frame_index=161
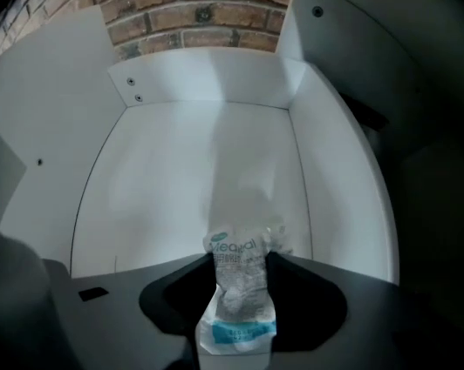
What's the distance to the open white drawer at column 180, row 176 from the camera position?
14.2 centimeters.
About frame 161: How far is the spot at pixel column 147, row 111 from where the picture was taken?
17.8 centimeters.
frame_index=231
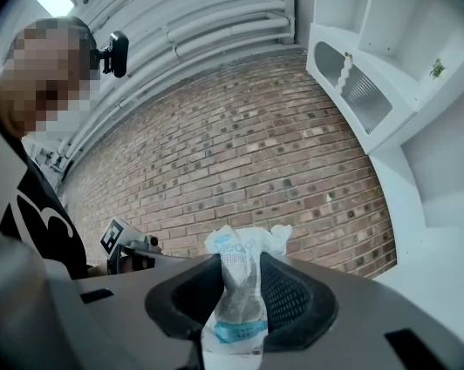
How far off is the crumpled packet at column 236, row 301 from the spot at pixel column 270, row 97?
99.0 centimeters.
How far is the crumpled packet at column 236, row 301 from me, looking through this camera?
9.7 centimeters.
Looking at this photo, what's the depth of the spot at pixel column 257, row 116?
74.5 centimeters.
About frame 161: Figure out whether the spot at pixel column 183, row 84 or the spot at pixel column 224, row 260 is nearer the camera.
The spot at pixel column 224, row 260.
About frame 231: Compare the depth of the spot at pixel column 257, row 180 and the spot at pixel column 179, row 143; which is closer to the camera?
The spot at pixel column 257, row 180.
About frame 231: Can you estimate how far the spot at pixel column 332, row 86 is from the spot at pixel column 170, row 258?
89.3 centimeters.
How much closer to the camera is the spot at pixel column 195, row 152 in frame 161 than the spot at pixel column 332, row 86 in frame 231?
31.4 centimeters.
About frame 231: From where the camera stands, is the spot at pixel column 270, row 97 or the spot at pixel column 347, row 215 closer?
The spot at pixel column 347, row 215.
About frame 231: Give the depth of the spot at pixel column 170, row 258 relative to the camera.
16.3 centimeters.
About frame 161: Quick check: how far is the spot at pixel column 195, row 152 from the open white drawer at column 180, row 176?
3.4 centimeters.
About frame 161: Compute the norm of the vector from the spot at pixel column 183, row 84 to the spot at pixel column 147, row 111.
7.2 centimeters.
